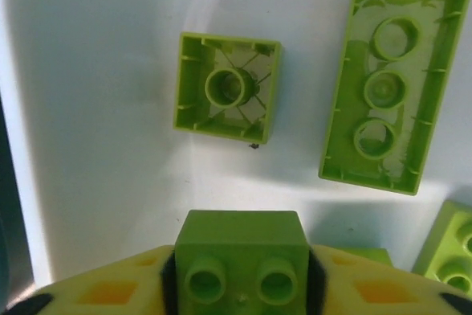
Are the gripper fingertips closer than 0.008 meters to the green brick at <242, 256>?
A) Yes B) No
B
